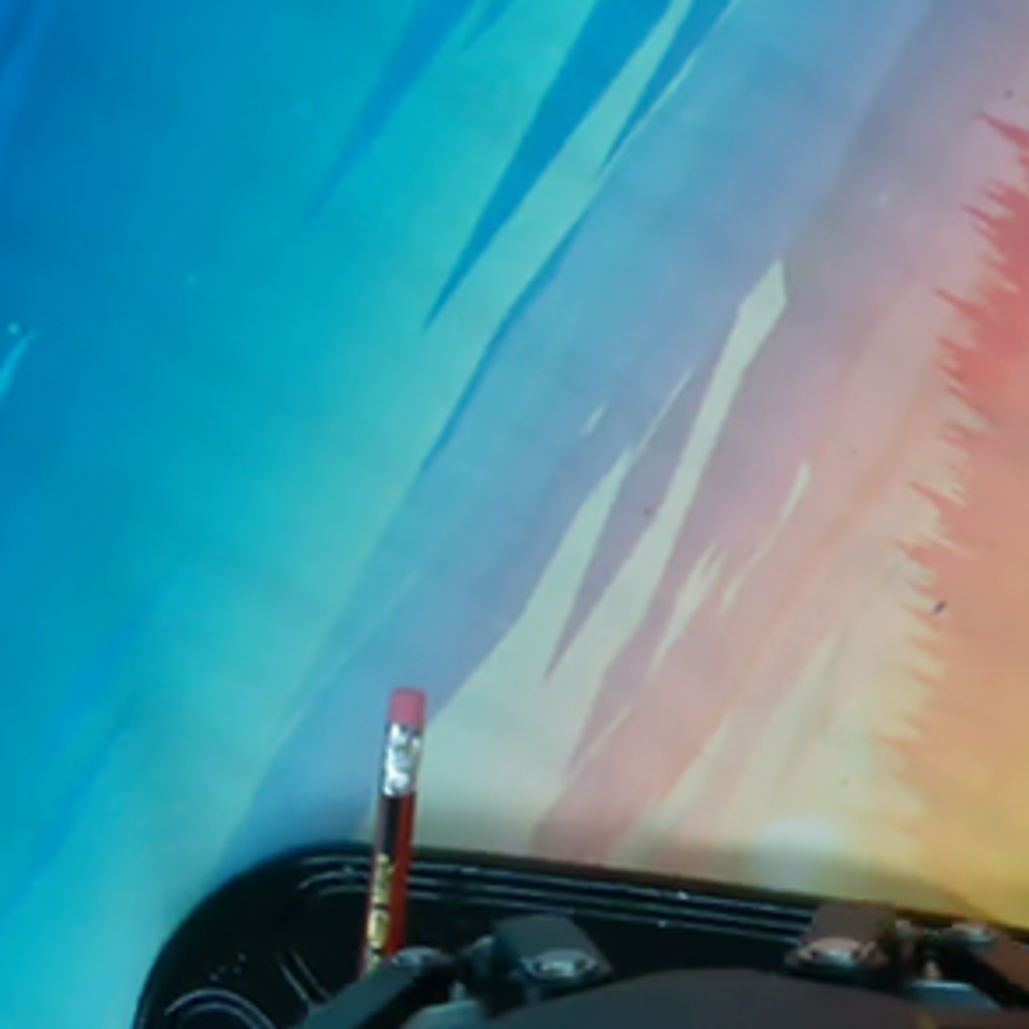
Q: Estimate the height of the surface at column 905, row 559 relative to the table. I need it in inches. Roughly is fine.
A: 0
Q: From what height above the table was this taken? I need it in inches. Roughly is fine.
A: 14
